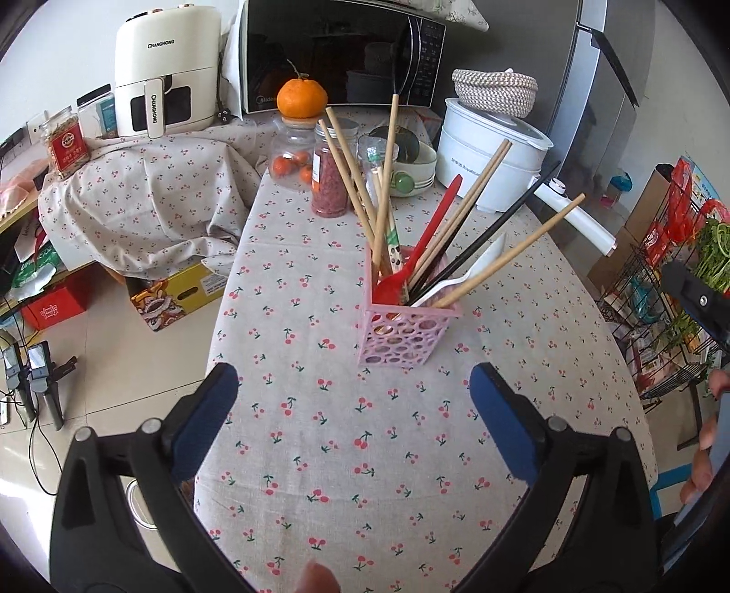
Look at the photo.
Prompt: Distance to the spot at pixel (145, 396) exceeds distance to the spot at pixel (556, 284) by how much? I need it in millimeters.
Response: ~87 millimeters.

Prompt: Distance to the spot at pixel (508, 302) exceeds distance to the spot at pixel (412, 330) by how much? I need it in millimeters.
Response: ~122 millimeters.

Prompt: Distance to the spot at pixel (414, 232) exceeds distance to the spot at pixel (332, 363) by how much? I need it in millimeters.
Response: ~154 millimeters.

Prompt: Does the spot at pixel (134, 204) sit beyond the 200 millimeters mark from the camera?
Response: Yes.

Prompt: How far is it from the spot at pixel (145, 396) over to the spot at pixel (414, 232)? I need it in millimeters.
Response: ~665 millimeters.

